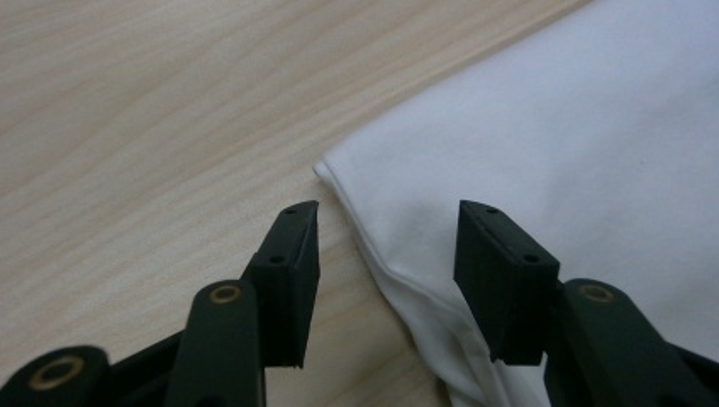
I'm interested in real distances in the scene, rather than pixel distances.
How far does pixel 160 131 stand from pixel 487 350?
5.46 inches

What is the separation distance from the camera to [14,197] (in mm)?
135

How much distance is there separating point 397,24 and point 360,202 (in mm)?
90

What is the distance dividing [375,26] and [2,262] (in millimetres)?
168

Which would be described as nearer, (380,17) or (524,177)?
(524,177)

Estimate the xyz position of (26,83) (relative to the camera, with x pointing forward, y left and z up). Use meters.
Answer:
(0.145, 0.132, 0.048)

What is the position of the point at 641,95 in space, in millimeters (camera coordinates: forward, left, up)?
(149, -116, 44)

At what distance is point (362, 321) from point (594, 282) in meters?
0.081

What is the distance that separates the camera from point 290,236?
82 mm

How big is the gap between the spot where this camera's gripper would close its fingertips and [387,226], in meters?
0.002

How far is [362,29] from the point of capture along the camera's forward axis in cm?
15.8

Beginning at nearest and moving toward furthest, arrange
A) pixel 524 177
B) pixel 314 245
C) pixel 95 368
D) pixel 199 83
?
1. pixel 95 368
2. pixel 314 245
3. pixel 524 177
4. pixel 199 83

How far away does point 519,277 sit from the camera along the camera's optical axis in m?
0.069

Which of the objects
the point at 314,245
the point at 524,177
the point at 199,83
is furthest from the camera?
the point at 199,83

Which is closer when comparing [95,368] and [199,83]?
[95,368]

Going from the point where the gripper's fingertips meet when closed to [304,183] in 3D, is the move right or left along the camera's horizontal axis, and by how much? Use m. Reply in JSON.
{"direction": "left", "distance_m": 0.031}

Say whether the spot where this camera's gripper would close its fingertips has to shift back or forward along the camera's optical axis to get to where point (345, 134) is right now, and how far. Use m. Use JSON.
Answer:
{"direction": "forward", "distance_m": 0.033}

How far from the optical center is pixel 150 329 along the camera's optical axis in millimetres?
128

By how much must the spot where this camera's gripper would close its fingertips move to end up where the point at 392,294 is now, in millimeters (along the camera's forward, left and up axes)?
(10, -1, -23)

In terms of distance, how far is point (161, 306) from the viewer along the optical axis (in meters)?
0.129

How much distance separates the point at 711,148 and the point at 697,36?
5.0 centimetres

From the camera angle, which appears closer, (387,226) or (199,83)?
(387,226)

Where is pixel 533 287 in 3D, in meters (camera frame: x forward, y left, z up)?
(0.070, -0.033, -0.016)

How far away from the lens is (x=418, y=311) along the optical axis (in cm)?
11.2

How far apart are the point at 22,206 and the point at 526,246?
6.67 inches

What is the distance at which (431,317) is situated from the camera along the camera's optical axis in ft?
0.364

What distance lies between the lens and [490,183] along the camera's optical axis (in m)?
0.126
